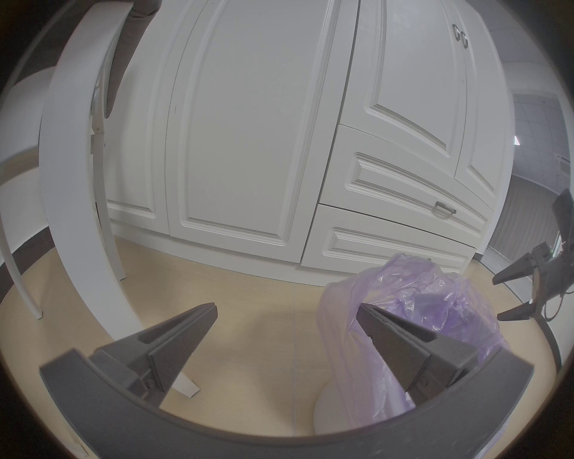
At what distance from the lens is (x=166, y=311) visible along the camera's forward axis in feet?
0.907

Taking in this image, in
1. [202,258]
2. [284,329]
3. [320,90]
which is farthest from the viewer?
[202,258]

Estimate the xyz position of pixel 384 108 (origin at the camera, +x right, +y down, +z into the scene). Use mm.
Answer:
(222, -273, 254)

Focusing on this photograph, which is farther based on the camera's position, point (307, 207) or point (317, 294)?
point (317, 294)

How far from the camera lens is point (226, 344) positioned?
0.847 feet

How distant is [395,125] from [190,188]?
518 mm

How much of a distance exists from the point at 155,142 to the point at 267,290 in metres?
0.508

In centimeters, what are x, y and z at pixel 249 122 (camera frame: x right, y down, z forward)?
(-7.9, -22.7, 28.2)

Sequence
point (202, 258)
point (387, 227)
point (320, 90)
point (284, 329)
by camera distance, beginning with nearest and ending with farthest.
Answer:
point (320, 90) → point (284, 329) → point (387, 227) → point (202, 258)

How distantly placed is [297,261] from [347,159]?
0.946 feet

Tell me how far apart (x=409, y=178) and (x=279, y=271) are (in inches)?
17.25

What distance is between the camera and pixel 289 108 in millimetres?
269

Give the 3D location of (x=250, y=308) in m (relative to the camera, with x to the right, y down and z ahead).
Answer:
(-0.089, 0.196, 0.356)

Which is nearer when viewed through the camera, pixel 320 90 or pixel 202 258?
pixel 320 90

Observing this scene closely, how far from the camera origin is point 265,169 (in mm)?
326

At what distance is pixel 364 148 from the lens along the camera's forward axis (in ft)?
0.969

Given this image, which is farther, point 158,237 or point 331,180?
point 158,237

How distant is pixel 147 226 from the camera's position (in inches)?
15.52

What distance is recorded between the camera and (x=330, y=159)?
31.1 cm

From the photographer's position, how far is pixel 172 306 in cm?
29.4

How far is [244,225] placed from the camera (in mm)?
385

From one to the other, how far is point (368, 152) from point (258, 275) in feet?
1.458

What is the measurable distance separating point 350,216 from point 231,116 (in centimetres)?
36.0
